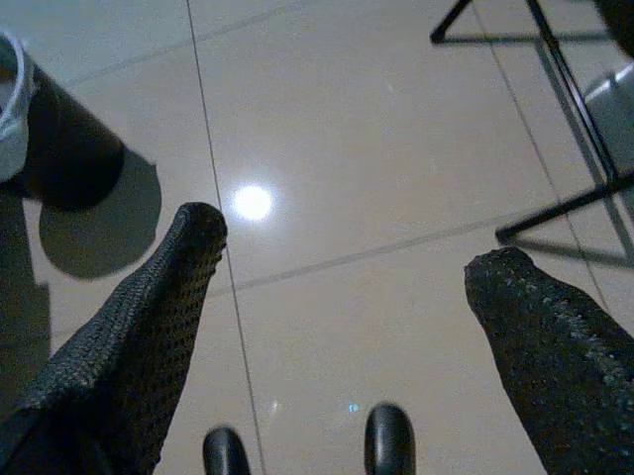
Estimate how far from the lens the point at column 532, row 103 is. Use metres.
0.72 m.

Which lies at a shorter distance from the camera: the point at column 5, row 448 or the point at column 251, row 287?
The point at column 5, row 448.

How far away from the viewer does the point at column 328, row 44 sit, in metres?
0.84 m.

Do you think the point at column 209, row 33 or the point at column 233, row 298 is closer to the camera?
The point at column 233, row 298.

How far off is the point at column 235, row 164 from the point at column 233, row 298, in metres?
0.27 m.

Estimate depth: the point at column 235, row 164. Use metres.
0.80 m.

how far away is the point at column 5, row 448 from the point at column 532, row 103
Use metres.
0.84 m.

